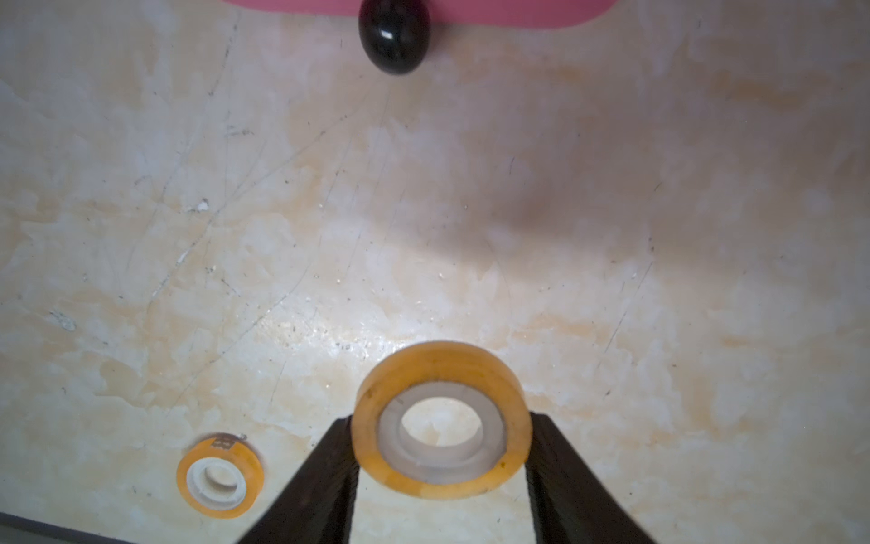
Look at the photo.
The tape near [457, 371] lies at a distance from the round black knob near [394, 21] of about 0.132 m.
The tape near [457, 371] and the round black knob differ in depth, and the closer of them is the tape.
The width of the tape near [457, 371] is 0.050 m.
